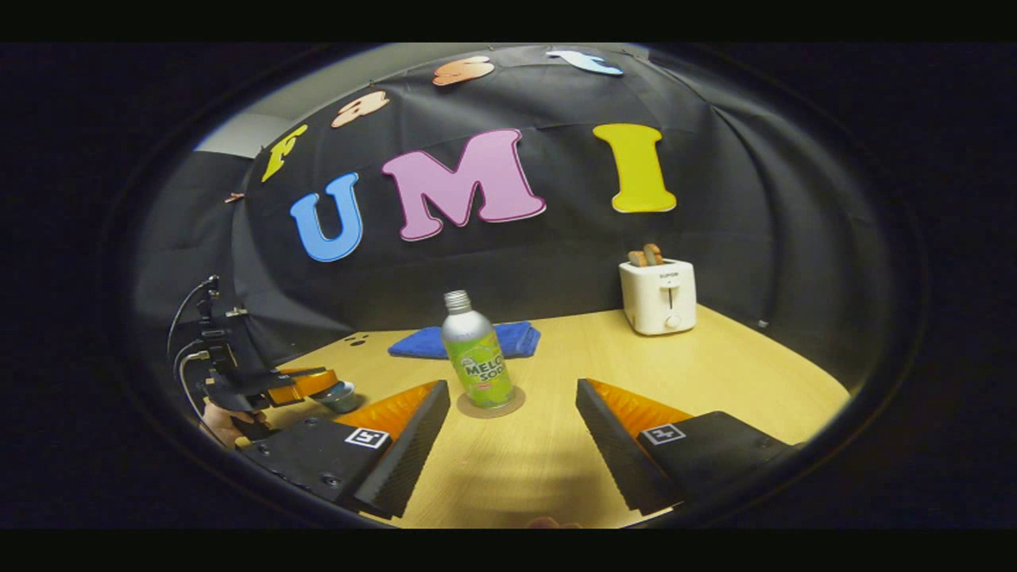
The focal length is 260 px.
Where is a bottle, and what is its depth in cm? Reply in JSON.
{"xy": [471, 344], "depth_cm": 30.4}
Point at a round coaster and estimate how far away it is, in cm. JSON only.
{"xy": [474, 411], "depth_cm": 33.4}
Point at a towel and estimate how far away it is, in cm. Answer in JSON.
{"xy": [517, 334], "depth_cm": 55.9}
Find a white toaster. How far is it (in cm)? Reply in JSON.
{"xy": [658, 287], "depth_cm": 44.4}
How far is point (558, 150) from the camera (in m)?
0.529
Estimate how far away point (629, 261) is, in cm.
61.6
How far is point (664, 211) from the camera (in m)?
0.549
